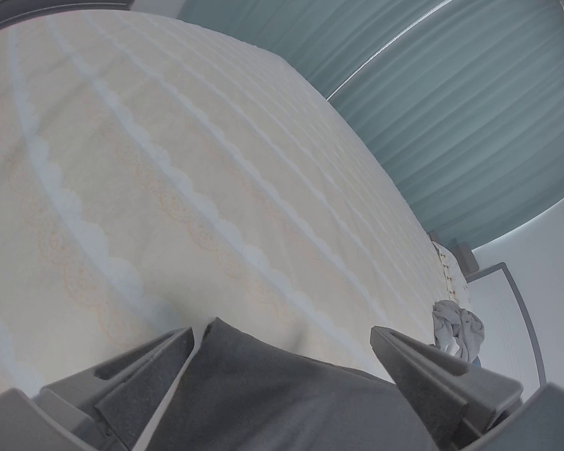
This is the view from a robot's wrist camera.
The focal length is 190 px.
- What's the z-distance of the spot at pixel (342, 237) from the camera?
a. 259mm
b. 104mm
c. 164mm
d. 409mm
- a.
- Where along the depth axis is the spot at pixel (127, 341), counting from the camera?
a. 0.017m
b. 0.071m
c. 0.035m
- b.
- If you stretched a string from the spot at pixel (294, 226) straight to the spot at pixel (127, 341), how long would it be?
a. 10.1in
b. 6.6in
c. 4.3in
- b.
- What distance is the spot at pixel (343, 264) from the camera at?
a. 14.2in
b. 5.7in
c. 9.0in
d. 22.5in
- c.
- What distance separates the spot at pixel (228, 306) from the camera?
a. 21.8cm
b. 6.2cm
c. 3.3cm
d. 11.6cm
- d.
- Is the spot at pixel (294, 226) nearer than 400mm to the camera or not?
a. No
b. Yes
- b.
